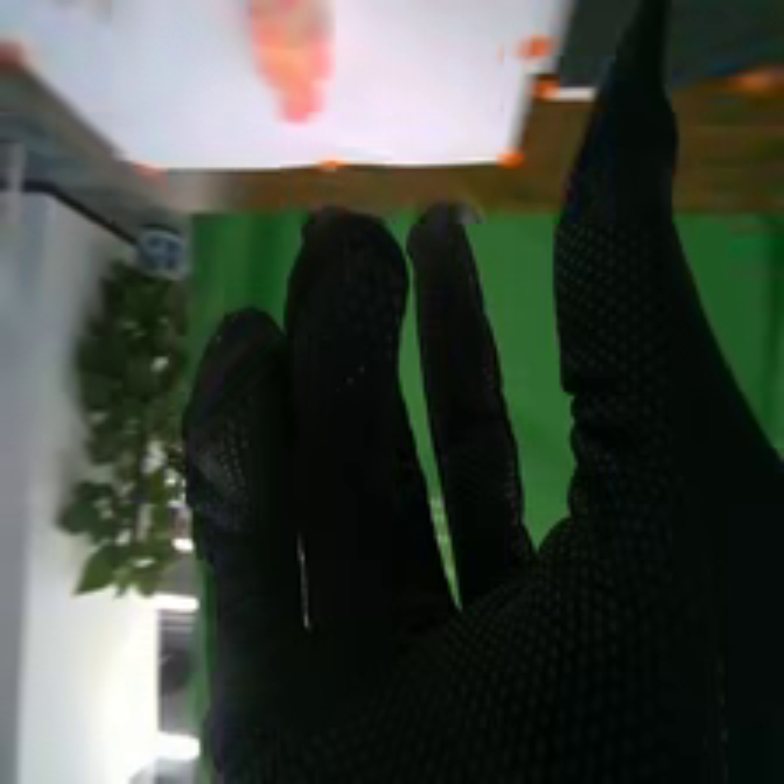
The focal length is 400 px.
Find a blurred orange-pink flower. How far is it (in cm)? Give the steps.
Location: (292, 57)
Endpoints: (257, 61), (330, 61)
Apparent size = 330 - 257 = 73 px
True size ≈ 3.8 cm
Depth = focal length × true size / apparent size = 400 × 3.8 / 73 = 20.8 cm
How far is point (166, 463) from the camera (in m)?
2.781
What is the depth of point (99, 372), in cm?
255.4
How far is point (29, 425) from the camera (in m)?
2.201
